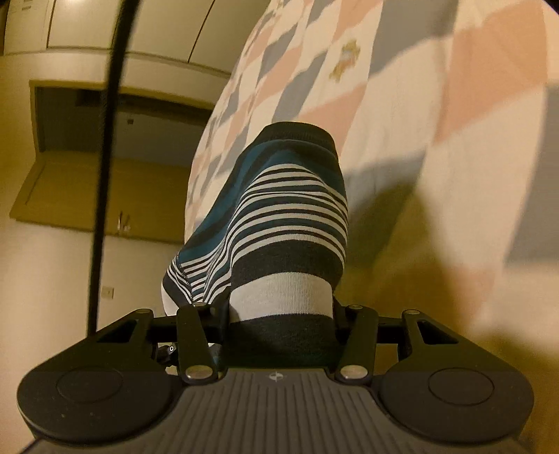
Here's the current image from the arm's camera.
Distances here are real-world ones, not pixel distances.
<question>The spot at (198,185) and the spot at (204,92): distance? Roughly is fine.</question>
<answer>4 ft</answer>
<question>is the spot at (225,175) behind the spot at (77,125) depth-wise
(Y/N)</question>
<answer>N</answer>
<question>Range to the spot at (117,304)? Roughly is fine.</question>
<answer>5 ft</answer>
<question>Can you tell how far the spot at (198,185) is from the camera? Roughly is fine.</question>
<answer>3 ft</answer>
<question>What is the distance between the camera and the spot at (138,259)? Roughly is fine.</question>
<answer>6 ft</answer>
<question>Which is nearest the camera out of the spot at (144,48) and the spot at (204,92)?</question>
<answer>The spot at (144,48)</answer>
<question>Distance of the spot at (225,175) relative to the spot at (77,125)? Roughly is fine.</question>
<answer>11 ft</answer>
